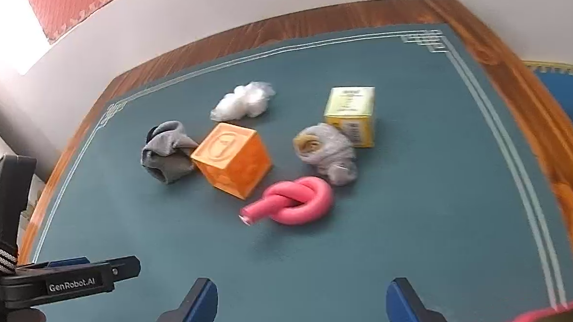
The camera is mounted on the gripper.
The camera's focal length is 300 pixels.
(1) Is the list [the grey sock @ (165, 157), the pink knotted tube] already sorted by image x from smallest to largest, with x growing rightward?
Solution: Yes
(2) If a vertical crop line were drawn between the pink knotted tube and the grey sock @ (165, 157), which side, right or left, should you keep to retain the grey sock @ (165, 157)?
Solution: Left
